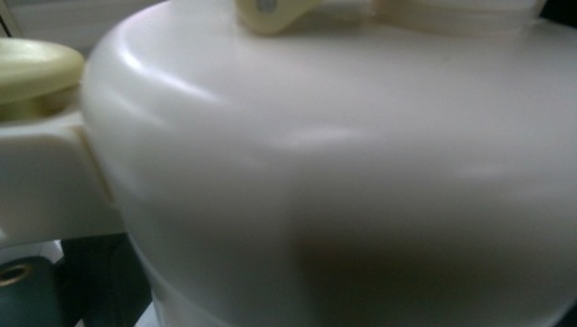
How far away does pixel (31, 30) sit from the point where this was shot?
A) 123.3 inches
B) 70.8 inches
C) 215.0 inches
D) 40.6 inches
D) 40.6 inches
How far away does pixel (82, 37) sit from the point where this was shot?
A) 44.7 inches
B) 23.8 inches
A) 44.7 inches
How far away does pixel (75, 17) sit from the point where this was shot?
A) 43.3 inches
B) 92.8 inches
A) 43.3 inches
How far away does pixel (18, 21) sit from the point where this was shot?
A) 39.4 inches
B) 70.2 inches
A) 39.4 inches
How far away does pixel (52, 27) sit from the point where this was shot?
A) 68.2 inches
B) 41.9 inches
B) 41.9 inches
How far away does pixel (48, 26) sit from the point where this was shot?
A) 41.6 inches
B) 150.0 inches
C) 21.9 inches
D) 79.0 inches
A) 41.6 inches
